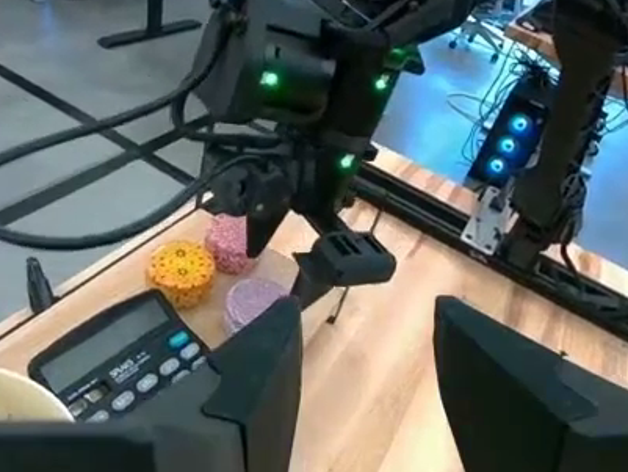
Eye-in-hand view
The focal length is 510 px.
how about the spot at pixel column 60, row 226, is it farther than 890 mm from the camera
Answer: yes
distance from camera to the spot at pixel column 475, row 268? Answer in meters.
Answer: approximately 0.766 m
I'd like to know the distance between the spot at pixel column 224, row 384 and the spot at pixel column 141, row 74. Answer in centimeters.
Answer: approximately 294.9 cm
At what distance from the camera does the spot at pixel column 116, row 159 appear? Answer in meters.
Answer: approximately 2.147 m
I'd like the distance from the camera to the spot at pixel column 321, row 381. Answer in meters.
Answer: approximately 0.535 m
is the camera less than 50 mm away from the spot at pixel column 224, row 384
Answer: no
